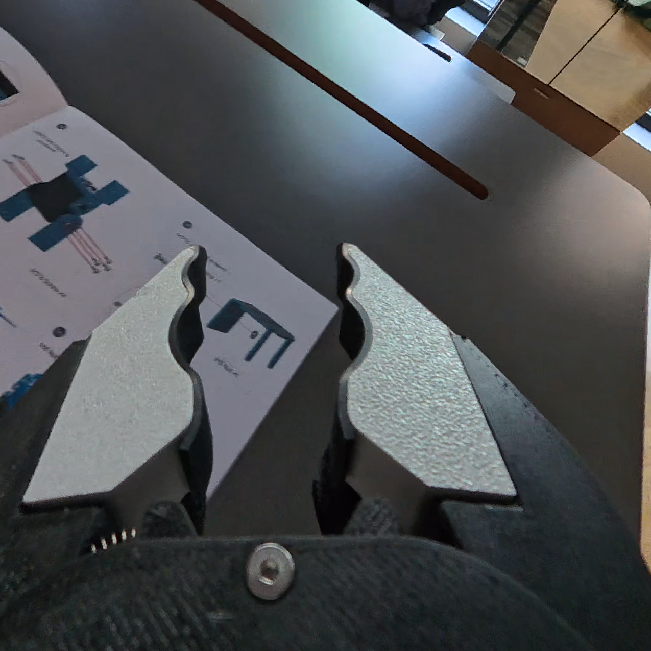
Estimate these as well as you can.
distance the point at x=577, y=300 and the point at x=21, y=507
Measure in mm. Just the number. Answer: 363
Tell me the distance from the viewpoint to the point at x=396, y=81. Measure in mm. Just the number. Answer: 380
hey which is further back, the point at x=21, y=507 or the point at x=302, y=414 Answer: point at x=302, y=414
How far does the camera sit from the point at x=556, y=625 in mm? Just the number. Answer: 53
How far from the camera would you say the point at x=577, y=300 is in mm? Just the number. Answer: 335
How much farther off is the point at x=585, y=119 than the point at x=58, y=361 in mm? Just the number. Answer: 2353
